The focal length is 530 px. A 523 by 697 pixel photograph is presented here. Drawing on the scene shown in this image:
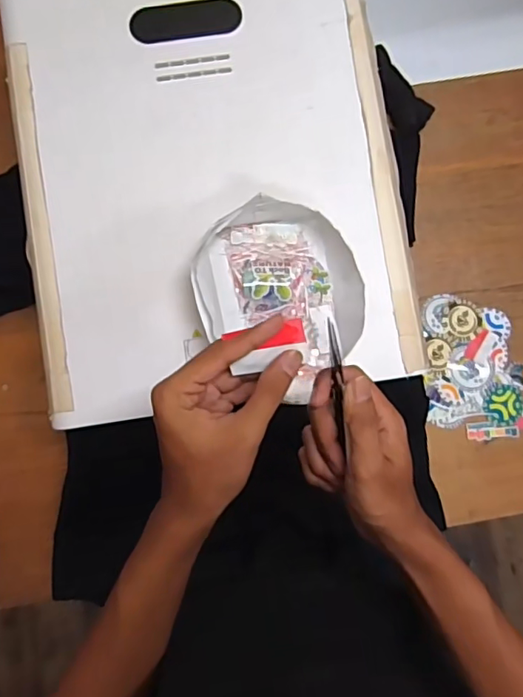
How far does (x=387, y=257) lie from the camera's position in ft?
1.895

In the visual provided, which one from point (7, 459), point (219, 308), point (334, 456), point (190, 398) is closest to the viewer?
point (190, 398)

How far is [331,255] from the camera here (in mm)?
552

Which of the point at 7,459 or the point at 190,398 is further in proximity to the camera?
the point at 7,459

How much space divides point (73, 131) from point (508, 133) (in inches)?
23.35

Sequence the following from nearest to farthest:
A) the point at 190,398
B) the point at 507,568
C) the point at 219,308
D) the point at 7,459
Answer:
the point at 190,398 < the point at 219,308 < the point at 7,459 < the point at 507,568

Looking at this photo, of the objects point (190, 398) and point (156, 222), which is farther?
point (156, 222)

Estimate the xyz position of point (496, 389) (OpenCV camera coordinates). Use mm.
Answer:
(316, 55, 734)

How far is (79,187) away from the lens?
565 mm

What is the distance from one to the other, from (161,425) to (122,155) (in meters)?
0.352

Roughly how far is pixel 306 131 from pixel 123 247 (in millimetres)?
235

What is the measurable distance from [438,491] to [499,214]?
392 millimetres

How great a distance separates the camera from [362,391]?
1.221 feet

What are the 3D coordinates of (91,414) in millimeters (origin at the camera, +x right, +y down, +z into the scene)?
(-177, 68, 549)

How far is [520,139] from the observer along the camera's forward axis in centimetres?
76.9

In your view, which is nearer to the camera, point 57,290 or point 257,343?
point 257,343

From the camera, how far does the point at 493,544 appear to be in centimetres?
146.1

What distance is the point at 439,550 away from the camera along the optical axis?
1.281 ft

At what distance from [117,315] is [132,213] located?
111 millimetres

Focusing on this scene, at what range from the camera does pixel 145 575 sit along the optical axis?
0.353m

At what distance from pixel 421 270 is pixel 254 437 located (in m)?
0.486

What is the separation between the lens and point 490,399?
731 millimetres

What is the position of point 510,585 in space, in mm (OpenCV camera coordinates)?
(664, 631, 1457)
